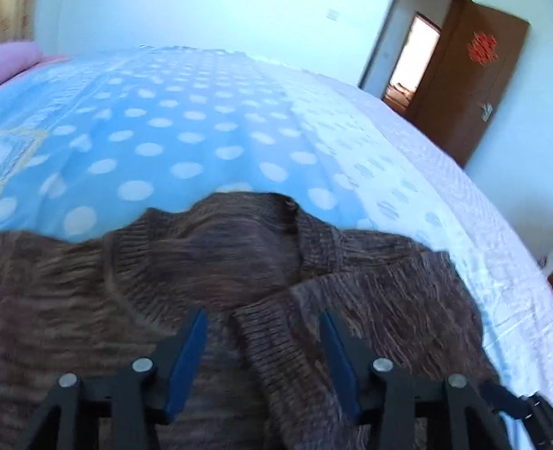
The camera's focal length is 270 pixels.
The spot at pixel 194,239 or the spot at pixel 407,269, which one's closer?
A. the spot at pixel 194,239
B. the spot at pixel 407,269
A.
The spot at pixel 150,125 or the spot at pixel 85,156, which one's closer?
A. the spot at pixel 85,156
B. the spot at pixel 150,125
A.
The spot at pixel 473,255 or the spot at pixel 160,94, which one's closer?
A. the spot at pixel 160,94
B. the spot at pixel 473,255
B.
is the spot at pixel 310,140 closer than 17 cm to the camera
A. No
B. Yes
A.
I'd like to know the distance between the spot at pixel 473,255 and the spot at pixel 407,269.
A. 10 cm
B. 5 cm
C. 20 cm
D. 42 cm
C.
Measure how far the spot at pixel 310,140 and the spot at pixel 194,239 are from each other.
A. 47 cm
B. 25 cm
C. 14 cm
B.
